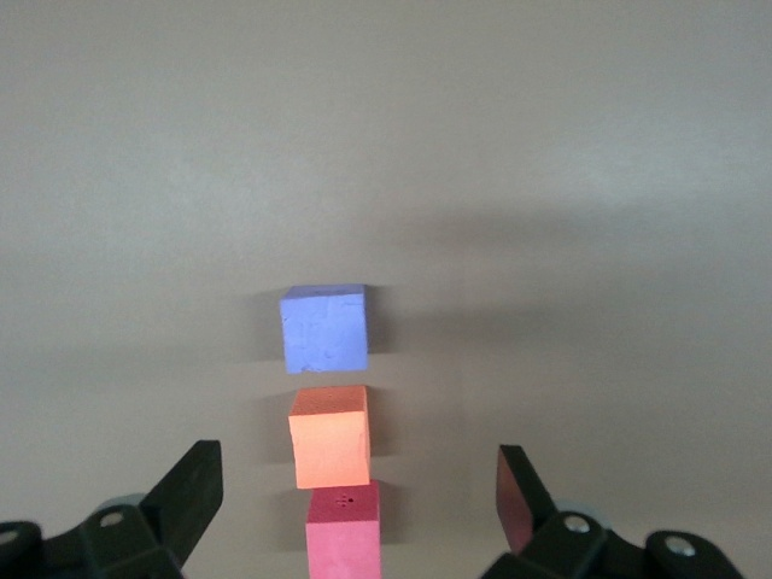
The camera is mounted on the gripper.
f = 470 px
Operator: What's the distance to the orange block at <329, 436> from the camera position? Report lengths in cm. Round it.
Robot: Roughly 37 cm.
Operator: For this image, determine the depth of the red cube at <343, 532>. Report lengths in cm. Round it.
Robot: Roughly 38 cm.
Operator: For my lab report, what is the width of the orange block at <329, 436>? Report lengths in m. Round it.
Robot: Roughly 0.06 m.
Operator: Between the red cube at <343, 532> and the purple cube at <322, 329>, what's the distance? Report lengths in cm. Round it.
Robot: Roughly 17 cm.
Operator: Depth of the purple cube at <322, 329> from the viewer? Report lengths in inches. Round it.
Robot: Roughly 14 in.
